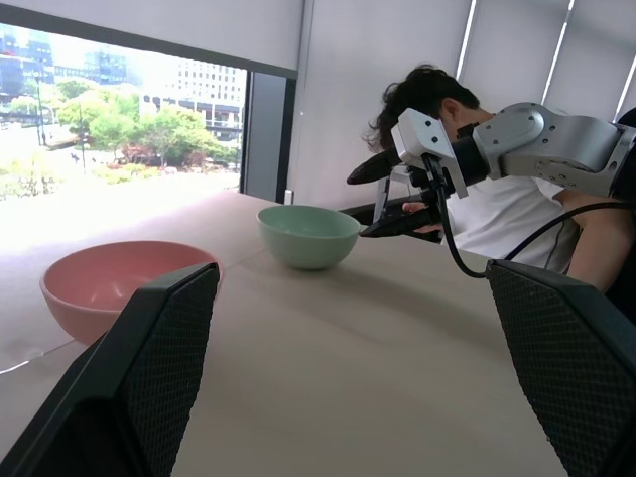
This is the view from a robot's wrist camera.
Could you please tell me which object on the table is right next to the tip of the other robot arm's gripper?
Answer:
The green bowl
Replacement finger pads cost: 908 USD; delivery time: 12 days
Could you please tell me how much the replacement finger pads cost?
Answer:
908 USD
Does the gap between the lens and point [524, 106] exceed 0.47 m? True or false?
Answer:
False
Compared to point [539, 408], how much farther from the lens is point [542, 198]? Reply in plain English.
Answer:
From the viewpoint, point [542, 198] is farther than point [539, 408] by approximately 0.784 m.
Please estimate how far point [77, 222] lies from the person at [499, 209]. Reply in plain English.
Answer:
The real-world distance between point [77, 222] and the person at [499, 209] is approximately 0.829 m.
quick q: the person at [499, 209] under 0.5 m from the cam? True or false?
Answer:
False
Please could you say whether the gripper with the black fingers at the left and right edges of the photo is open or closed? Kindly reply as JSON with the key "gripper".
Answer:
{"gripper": "open"}
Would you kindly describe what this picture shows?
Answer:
A pink bowl and a green bowl sit on a pale table by a window, with a robot arm reaching in from the right and a dark-haired person in a white top behind it.
